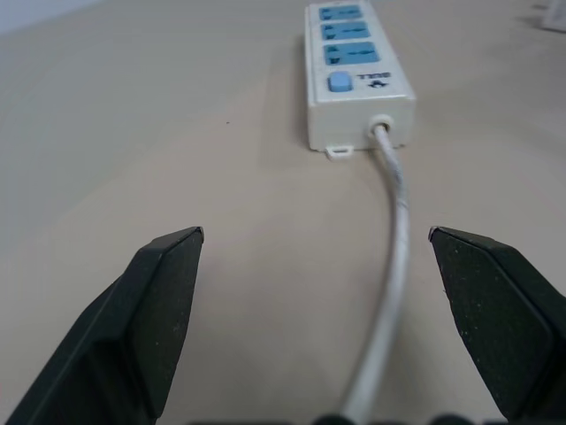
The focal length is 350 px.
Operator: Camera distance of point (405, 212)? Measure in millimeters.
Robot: 164 mm.
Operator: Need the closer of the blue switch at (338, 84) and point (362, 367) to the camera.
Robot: Point (362, 367).
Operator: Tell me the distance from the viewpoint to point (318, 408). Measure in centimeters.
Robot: 11.1 cm.
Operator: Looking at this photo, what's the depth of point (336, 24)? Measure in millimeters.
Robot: 246 mm.
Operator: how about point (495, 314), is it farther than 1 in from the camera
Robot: Yes.
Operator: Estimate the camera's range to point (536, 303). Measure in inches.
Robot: 2.5 in.
